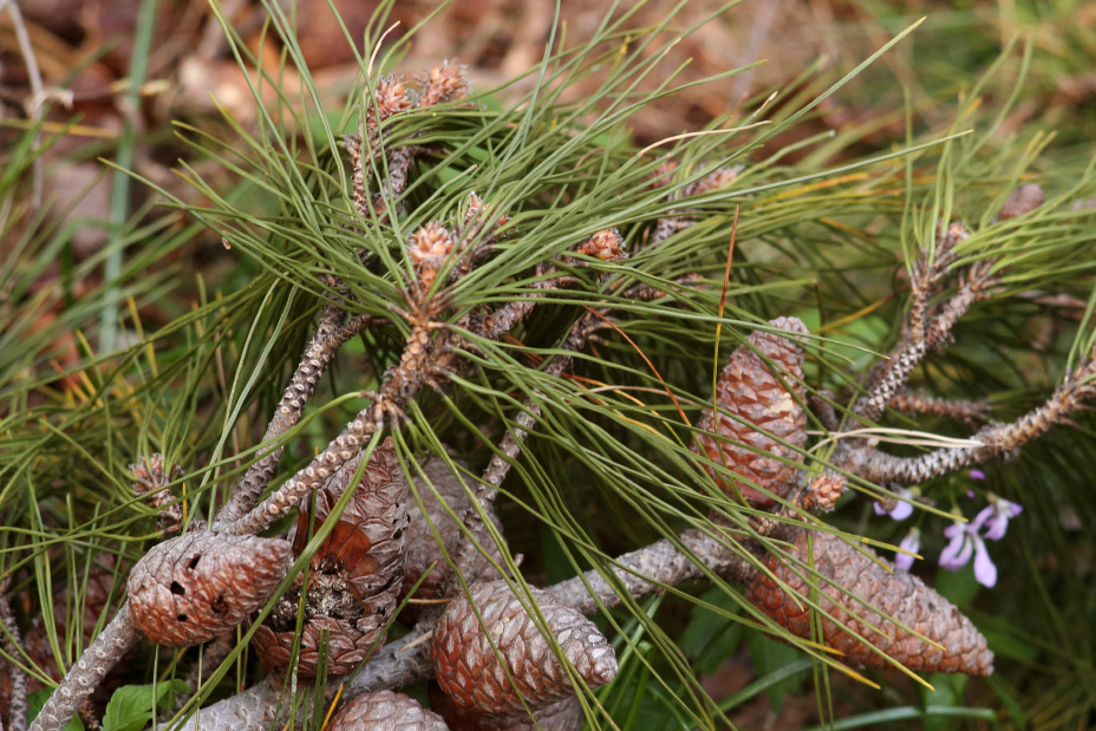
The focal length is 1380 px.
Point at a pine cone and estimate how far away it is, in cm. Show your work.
Position in the image: (866, 609)
Endpoints: (764, 569), (992, 660)
Apparent span = √((992 - 764)² + (660 - 569)²) = 245 px
True span ≈ 8.0 cm
Depth = focal length · true span / apparent span = 1380 · 8.0 / 245 = 45.1 cm
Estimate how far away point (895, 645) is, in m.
0.45
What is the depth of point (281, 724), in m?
0.42
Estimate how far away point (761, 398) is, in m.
0.43
